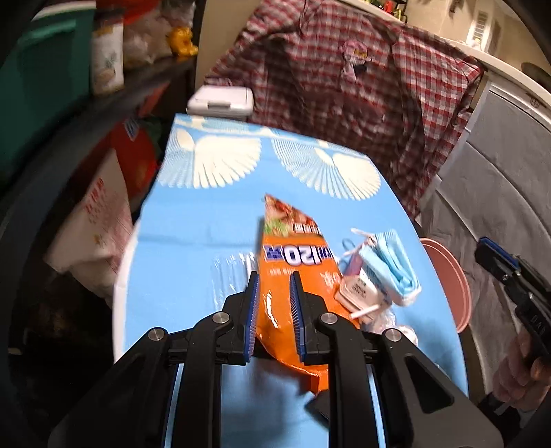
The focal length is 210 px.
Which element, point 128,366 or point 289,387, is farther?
point 289,387

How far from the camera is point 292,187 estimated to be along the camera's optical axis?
363 millimetres

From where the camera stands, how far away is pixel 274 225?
0.227 meters

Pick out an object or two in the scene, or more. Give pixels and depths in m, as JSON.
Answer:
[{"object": "orange snack bag", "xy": [278, 293], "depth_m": 0.179}, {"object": "blue table", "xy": [207, 224], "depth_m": 0.265}, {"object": "small white wrapper", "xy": [358, 289], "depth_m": 0.181}, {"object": "folded blue face mask", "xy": [393, 265], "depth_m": 0.171}, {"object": "white lidded bin", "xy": [220, 100], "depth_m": 0.518}, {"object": "plaid shirt", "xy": [344, 86], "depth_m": 0.569}]

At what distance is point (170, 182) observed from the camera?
11.78 inches

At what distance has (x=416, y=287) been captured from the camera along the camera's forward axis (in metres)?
0.153

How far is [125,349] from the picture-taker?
0.144 meters

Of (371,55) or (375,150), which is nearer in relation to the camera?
(371,55)

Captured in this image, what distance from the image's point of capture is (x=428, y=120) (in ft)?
1.438

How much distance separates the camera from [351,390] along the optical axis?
4.0 cm

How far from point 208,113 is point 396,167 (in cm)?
60.0

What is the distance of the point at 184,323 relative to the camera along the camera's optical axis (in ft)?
0.601

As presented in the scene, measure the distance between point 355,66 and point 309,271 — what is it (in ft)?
2.198

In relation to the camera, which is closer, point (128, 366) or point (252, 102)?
point (128, 366)

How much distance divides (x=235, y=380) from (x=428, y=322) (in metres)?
0.273

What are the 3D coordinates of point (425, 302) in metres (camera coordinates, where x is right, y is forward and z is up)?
(0.230, 0.251, -0.120)

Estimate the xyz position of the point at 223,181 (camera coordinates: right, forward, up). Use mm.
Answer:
(-85, 330, 70)

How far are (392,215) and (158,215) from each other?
403mm
